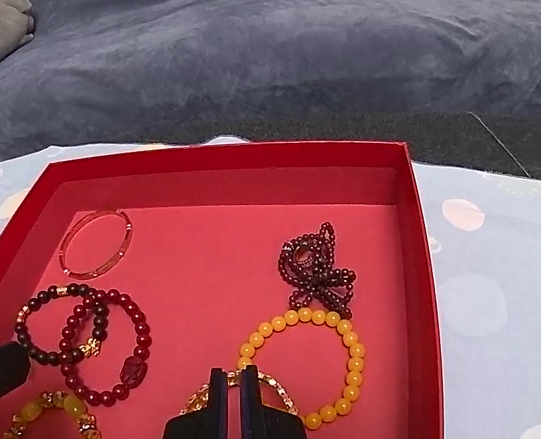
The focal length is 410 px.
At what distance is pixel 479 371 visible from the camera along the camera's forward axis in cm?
17.1

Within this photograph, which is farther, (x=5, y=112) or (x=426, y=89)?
(x=5, y=112)

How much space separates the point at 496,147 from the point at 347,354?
0.222 m

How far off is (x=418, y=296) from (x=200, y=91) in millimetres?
647

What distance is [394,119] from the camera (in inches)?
13.19

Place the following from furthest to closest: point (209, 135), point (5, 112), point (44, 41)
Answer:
1. point (44, 41)
2. point (5, 112)
3. point (209, 135)

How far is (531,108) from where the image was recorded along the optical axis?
0.678 meters

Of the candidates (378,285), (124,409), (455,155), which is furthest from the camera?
(455,155)

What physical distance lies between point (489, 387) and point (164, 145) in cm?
30.4

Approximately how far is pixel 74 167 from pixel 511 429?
30.3 centimetres

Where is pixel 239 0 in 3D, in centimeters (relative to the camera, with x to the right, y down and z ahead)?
(-5.7, -47.9, 80.4)

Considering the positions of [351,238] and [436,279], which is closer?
[436,279]

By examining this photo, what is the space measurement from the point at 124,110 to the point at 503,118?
0.658m

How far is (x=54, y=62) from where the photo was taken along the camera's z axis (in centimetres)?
77.5

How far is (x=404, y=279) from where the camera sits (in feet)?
0.693

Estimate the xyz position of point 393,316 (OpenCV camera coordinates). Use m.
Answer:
(0.062, 0.047, 0.197)

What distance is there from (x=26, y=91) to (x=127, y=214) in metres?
0.691

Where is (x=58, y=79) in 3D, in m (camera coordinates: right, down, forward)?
(-0.429, -0.309, 0.744)

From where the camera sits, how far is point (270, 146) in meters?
0.236

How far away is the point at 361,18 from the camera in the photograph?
0.681 m

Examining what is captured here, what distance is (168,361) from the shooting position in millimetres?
195

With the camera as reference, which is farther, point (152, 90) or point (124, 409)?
point (152, 90)

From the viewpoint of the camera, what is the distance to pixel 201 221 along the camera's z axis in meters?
0.265
